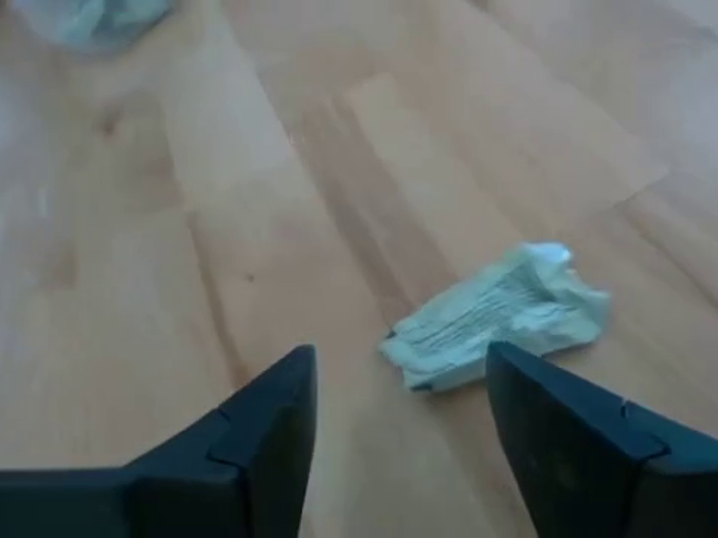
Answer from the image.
(1) How far is the spot at column 437, row 411 from where the picture was taken?
Solution: Around 12.1 cm.
(2) How far is it from the spot at column 86, row 416 over to the spot at column 352, row 44?
Solution: Around 17.9 cm.
(3) Hey, which is nearer the camera, the spot at column 126, row 108 or the spot at column 313, row 310?
Solution: The spot at column 313, row 310.
(4) Say which is more distant from the camera: the spot at column 338, row 434 or the spot at column 86, row 416.
Solution: The spot at column 86, row 416.
(5) Camera-to-spot at column 433, row 217 range?
Solution: Around 15.3 cm.
(6) distance the spot at column 433, row 217 and the spot at column 313, row 310
Solution: Around 4.7 cm.
